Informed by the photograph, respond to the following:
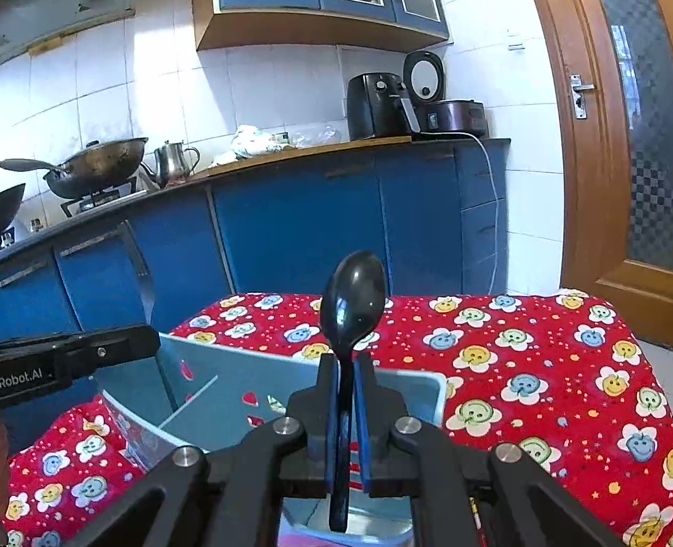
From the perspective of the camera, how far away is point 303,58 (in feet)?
3.863

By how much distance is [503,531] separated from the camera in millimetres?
45

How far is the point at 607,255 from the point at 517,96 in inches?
29.92

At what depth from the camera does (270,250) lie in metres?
0.771

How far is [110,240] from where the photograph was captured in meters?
0.560

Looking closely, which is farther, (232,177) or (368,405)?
(232,177)

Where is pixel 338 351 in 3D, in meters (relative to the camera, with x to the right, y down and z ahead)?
(0.001, 0.028, 0.117)

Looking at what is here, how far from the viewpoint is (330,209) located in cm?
84.1

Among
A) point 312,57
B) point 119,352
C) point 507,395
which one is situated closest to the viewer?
point 119,352

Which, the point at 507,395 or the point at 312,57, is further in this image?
the point at 312,57

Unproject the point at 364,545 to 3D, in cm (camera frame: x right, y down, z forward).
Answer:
(1.0, 10.0, 8.9)

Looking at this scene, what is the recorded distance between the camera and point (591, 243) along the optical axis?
3.366 feet

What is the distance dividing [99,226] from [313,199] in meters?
0.513

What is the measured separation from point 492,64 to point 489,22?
8.48 inches

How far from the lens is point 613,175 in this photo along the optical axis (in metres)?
0.862

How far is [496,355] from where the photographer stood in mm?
269

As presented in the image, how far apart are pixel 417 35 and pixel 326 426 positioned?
1.600m

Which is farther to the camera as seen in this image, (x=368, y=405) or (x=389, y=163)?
(x=389, y=163)

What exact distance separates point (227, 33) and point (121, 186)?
0.651 m

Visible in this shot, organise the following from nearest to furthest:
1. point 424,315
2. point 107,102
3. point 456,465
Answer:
point 456,465 < point 424,315 < point 107,102

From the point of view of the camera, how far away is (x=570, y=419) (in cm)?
17.5

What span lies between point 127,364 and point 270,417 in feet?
0.325

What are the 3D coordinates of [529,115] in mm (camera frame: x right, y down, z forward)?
(809, -670, 1086)
